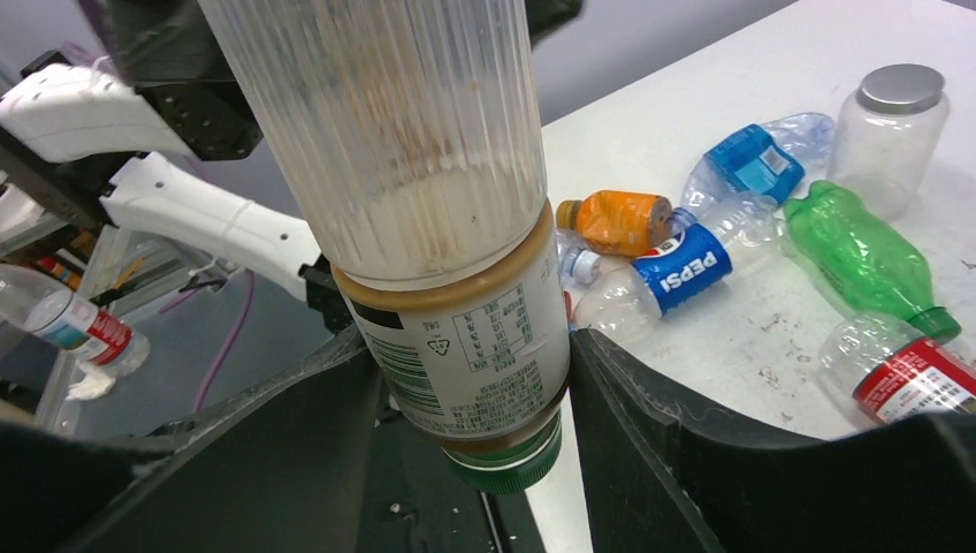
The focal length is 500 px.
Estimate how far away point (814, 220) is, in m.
0.43
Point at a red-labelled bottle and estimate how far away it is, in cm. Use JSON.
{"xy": [909, 373], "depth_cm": 32.4}
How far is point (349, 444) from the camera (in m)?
0.11
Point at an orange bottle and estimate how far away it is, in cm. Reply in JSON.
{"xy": [615, 222], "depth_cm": 50.8}
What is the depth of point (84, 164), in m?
0.42
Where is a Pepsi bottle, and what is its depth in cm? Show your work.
Location: (680, 271)
Endpoints: (663, 244), (694, 294)
Apparent span = sqrt((694 - 663)^2 + (294 - 244)^2) = 59 px
Real span: about 5.2 cm
Depth = focal length * real span / apparent span = 500 * 5.2 / 59 = 44.1 cm
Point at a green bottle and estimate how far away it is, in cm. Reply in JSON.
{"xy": [863, 255], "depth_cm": 39.5}
